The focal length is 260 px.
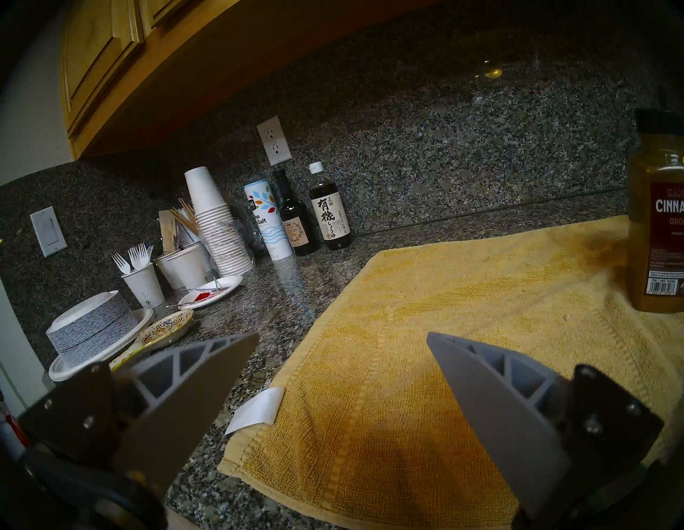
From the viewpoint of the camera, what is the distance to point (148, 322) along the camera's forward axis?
1.558ft

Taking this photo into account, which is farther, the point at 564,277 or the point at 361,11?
the point at 361,11

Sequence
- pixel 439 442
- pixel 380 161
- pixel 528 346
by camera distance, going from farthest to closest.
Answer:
1. pixel 380 161
2. pixel 528 346
3. pixel 439 442

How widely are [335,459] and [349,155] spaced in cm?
59.6

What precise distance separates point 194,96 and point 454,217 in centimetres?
68.3

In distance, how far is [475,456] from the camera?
13.1 cm

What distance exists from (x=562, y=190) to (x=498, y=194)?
0.140 metres

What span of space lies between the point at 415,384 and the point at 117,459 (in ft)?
0.635

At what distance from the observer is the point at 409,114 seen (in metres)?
0.531

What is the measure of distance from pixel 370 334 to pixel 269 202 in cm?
49.8

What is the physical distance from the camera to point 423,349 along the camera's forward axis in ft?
0.754

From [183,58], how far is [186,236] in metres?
0.513

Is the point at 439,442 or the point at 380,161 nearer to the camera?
the point at 439,442

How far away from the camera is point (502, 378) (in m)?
0.068

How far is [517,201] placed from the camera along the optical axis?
53.0 centimetres

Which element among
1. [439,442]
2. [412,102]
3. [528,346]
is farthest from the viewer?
[412,102]

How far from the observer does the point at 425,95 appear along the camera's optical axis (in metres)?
0.506

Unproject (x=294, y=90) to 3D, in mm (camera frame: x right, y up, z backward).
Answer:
(-113, 420, -581)

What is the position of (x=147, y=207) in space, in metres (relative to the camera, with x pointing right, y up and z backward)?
(-0.602, 0.181, -0.737)

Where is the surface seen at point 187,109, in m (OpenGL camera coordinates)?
(-0.404, 0.413, -0.610)

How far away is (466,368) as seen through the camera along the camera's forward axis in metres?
0.082

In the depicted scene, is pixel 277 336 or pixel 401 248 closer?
pixel 277 336

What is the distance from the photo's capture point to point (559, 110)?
427 millimetres
